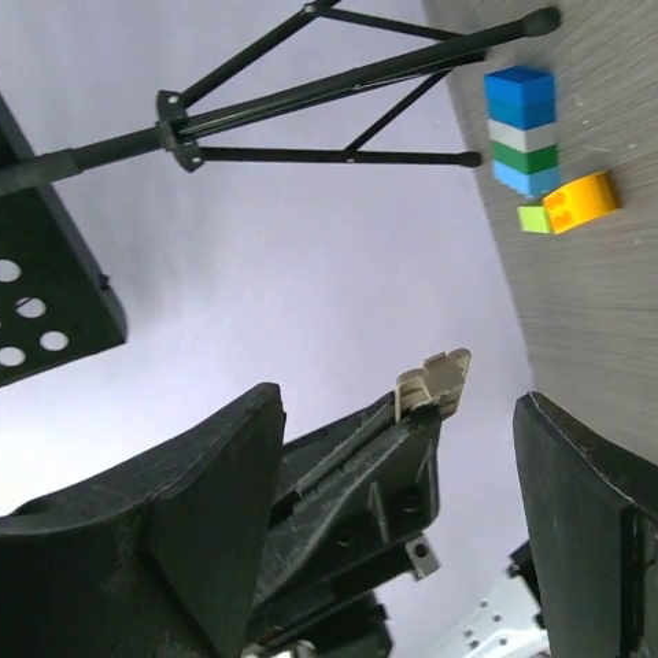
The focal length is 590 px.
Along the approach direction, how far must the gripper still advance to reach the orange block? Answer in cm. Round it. 28 cm
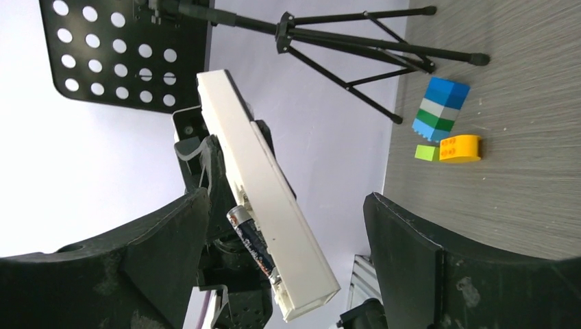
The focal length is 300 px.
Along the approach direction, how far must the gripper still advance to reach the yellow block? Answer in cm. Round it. 21 cm
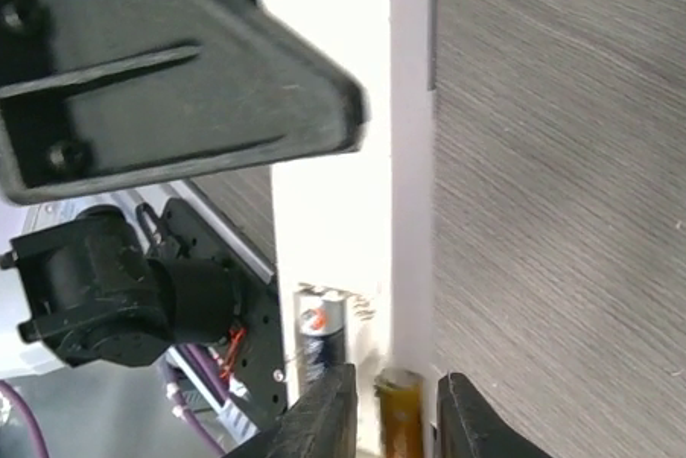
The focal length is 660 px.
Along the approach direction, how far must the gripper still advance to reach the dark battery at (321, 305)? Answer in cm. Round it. 1 cm
